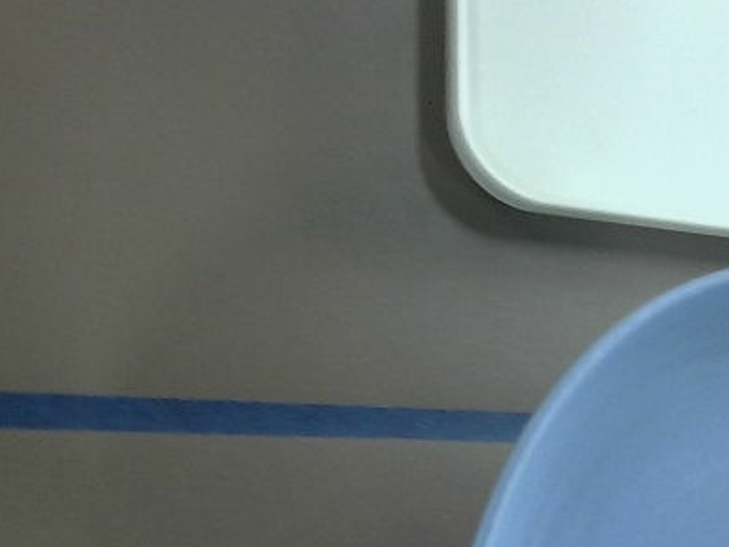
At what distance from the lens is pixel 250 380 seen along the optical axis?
25.4 cm

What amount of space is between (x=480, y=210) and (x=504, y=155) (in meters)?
0.023

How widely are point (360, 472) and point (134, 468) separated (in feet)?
0.216

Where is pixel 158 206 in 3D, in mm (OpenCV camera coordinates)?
(-62, -20, 261)

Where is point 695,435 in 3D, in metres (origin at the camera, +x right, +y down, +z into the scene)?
(0.077, 0.038, 0.196)

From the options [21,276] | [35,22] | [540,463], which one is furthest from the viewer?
[35,22]

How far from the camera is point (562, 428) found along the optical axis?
177mm

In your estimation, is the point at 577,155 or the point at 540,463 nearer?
the point at 540,463

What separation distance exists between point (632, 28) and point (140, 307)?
22.5 centimetres

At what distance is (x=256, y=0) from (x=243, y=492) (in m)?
0.163

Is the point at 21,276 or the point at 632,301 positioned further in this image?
the point at 632,301

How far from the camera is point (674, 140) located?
33.4 centimetres

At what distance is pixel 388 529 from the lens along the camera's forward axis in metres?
0.256

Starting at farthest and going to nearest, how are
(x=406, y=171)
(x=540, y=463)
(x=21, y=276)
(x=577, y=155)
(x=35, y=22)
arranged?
(x=577, y=155) > (x=406, y=171) > (x=35, y=22) > (x=21, y=276) > (x=540, y=463)

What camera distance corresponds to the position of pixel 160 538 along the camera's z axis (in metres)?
0.233

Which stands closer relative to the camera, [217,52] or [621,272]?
[217,52]

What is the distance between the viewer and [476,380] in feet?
0.916

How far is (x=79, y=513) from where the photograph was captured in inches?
9.00

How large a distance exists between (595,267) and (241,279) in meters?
0.129

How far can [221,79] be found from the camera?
28.0 cm

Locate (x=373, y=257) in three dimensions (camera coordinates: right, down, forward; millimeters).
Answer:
(3, -5, 280)

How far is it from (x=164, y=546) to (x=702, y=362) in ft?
0.485

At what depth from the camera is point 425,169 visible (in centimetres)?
29.6
